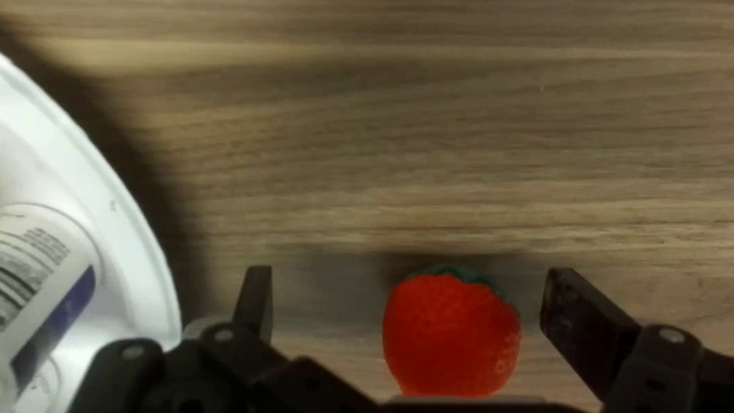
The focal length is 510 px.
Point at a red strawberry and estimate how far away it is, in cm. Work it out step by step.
Position in the image: (451, 325)
Endpoints: (382, 329), (520, 334)
Span in pixels = √((520 − 382)² + (334 − 329)²) = 138 px
True span ≈ 4.4 cm
Depth = focal length × true span ÷ span in pixels = 510 × 4.4 ÷ 138 = 16.3 cm
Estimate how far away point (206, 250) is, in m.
0.18
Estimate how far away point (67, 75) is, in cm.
15.5
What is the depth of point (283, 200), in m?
0.17
